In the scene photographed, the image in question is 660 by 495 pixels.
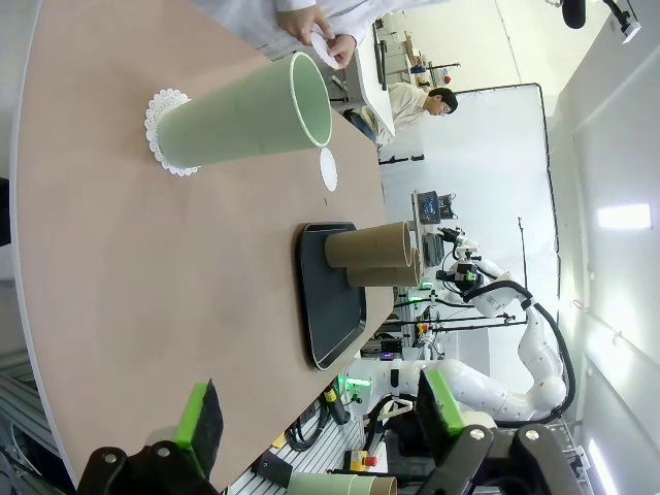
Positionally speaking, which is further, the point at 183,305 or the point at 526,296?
the point at 526,296

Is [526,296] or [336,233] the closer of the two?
[336,233]

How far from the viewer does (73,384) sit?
8.94 inches

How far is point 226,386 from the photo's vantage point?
1.337ft

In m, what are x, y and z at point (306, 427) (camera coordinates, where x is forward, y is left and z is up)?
(0.905, 0.045, -0.453)

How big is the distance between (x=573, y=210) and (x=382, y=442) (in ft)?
11.628

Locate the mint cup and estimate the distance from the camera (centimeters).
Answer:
[242, 113], 29.0 centimeters

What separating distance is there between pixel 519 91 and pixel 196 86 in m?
4.000

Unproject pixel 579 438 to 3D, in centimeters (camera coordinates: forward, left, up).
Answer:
(316.0, -288.4, -209.6)

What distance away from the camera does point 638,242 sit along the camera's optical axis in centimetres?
226.6

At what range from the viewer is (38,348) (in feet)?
0.668

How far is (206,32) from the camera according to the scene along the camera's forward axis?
409 millimetres

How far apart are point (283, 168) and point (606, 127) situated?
359.4cm

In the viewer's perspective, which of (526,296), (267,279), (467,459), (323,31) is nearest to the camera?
(467,459)

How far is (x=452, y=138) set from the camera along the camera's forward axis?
3550mm

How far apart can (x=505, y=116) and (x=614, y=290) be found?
2059mm

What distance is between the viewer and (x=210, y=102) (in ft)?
0.996

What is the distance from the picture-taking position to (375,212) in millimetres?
1170
